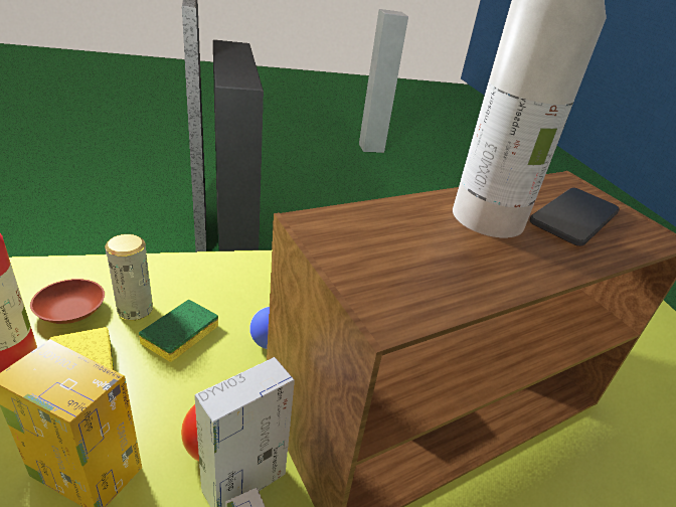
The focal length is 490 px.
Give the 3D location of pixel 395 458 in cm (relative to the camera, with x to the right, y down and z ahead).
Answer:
(7.7, 27.0, 64.7)

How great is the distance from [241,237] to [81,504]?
4.525ft

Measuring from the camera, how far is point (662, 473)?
0.672m

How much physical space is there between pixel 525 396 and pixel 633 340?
0.181 metres

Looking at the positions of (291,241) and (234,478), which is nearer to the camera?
(291,241)

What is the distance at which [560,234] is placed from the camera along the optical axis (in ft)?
1.837

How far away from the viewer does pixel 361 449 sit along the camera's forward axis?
483 millimetres

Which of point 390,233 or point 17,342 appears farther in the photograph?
point 17,342

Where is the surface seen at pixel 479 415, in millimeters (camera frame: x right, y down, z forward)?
(210, 241, 716)

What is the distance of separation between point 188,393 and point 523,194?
51.9cm

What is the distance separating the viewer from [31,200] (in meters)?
2.411

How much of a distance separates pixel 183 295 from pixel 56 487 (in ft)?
1.169

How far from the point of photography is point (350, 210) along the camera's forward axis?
0.557m

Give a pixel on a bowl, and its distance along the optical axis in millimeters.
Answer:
(67, 301), 826 millimeters

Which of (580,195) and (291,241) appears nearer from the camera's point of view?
(291,241)

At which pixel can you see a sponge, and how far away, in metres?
[178,330], 0.771 metres

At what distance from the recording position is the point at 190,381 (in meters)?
0.725

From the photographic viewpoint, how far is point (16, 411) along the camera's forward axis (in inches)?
20.14

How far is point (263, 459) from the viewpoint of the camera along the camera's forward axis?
56.7cm

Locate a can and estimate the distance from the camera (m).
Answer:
(130, 276), 0.758 m

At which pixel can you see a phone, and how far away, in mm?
(574, 216), 595 mm
